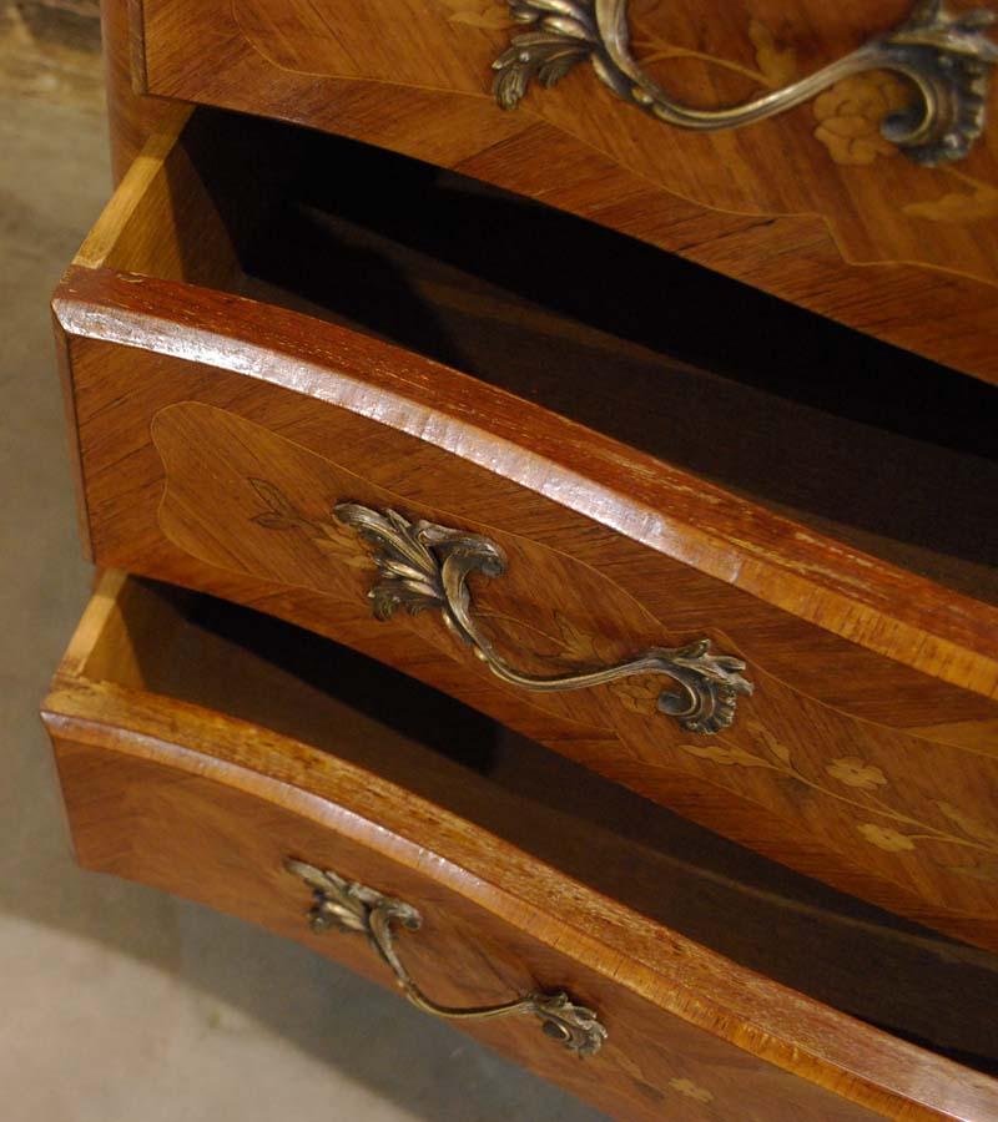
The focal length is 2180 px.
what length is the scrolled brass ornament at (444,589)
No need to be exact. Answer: ~0.14m
